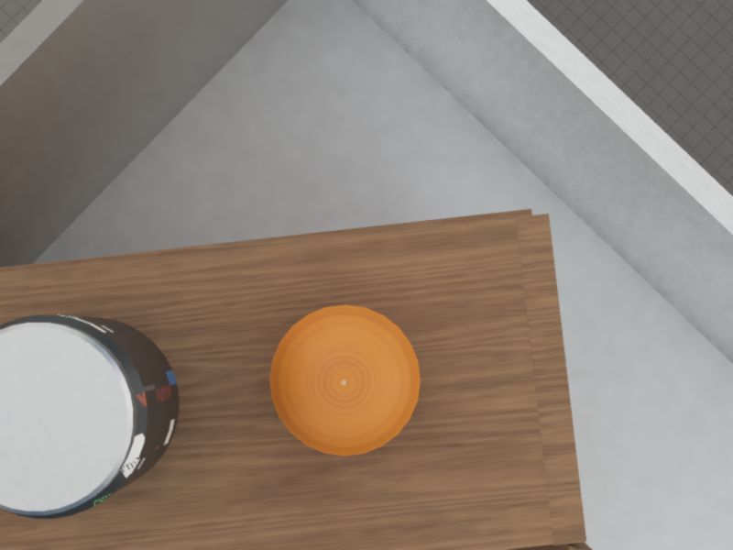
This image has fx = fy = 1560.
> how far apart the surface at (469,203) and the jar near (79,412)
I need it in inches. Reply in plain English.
A string stretched from the surface at (469,203) to the jar near (79,412) would measure 37.5 inches.
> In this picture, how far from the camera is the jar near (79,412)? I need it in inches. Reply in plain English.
Relative to the camera, the jar near (79,412) sits at a depth of 26.4 inches.
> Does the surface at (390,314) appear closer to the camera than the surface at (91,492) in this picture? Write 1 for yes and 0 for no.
0
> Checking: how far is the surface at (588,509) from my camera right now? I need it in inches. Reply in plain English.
From the lens, the surface at (588,509) is about 62.0 inches away.
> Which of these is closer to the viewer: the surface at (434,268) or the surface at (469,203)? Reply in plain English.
Checking the surface at (434,268) against the surface at (469,203), the one with less depth is the surface at (434,268).
